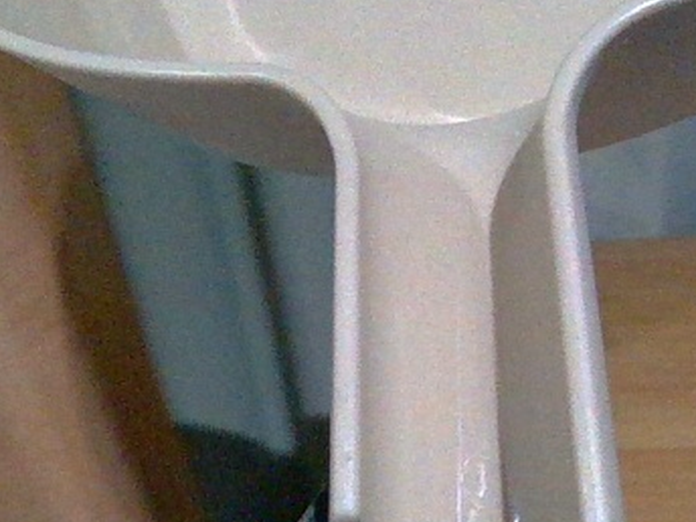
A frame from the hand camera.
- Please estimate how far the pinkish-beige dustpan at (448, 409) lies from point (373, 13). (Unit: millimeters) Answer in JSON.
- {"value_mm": 125}
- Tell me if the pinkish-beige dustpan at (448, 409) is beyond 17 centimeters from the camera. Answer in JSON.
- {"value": false}
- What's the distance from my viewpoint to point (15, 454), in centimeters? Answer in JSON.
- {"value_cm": 47.2}
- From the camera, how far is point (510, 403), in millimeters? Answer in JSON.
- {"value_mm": 92}
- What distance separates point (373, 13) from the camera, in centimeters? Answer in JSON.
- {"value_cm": 19.4}
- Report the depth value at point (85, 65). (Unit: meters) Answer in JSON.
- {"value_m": 0.110}
